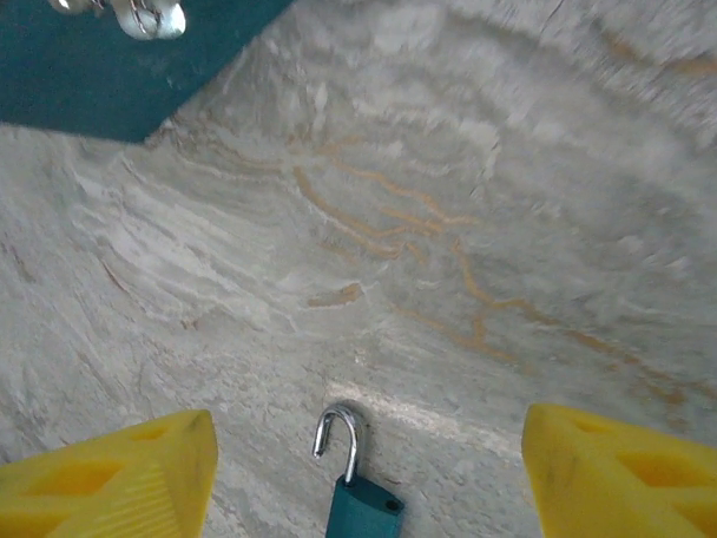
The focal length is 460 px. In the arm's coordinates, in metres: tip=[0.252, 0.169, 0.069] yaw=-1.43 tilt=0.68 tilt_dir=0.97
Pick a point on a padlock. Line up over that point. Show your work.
Padlock: at (367, 511)
Spot straight below the gripper: (464, 366)
Error right in the picture ≈ -0.030 m
Error up in the picture ≈ -0.051 m
Picture right, in the arm's axes = (cos(yaw), sin(yaw)) = (cos(-1.43), sin(-1.43)) = (0.140, -0.990)
Picture up, in the arm's axes = (-sin(yaw), cos(yaw)) = (0.990, 0.140)
Move = error right × picture right + error up × picture up = -0.030 × (0.140, -0.990) + (-0.051) × (0.990, 0.140) = (-0.055, 0.023) m
Goal = tip + move = (0.252, 0.169) + (-0.055, 0.023) = (0.197, 0.192) m
Length of the move = √((-0.055)² + 0.023²) = 0.060 m
Lined up before the move (within 0.02 m)? 0.060 ≥ 0.02, so no
